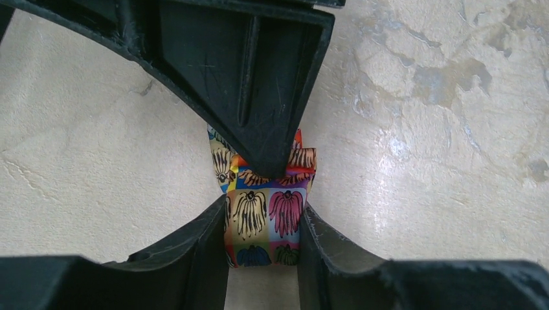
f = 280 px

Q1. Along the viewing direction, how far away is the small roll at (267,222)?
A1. The photo places the small roll at (267,222) at a depth of 0.122 m.

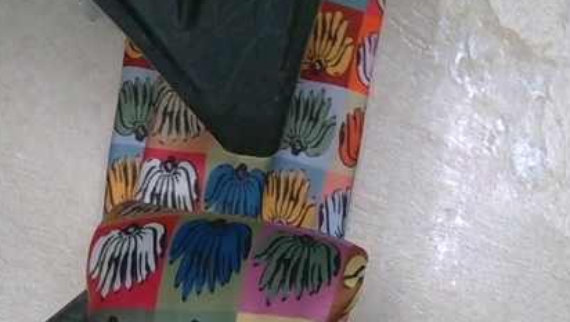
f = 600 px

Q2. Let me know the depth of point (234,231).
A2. In this image, the depth of point (234,231) is roughly 0.122 m.

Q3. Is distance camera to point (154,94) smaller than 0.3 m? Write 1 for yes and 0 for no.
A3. 1

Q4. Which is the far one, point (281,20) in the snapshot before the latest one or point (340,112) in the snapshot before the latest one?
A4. Of point (281,20) in the snapshot before the latest one and point (340,112) in the snapshot before the latest one, the more remote from the camera is point (340,112) in the snapshot before the latest one.

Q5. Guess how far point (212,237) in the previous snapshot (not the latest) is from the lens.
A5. Along the camera's viewing axis, point (212,237) in the previous snapshot (not the latest) is 0.089 m out.

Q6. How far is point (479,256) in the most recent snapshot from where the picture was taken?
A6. In camera coordinates, point (479,256) in the most recent snapshot has a depth of 0.177 m.

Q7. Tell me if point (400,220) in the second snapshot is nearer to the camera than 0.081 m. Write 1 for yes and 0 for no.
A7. 0

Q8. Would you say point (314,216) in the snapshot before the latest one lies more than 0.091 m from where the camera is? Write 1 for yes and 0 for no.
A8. 1

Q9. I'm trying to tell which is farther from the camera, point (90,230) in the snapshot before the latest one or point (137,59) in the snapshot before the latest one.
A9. Checking point (90,230) in the snapshot before the latest one against point (137,59) in the snapshot before the latest one, the farther from the camera turns out to be point (90,230) in the snapshot before the latest one.

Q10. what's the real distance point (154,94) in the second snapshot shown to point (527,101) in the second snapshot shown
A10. From point (154,94) in the second snapshot shown to point (527,101) in the second snapshot shown it is 0.109 m.

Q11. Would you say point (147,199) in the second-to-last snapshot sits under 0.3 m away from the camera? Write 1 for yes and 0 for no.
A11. 1

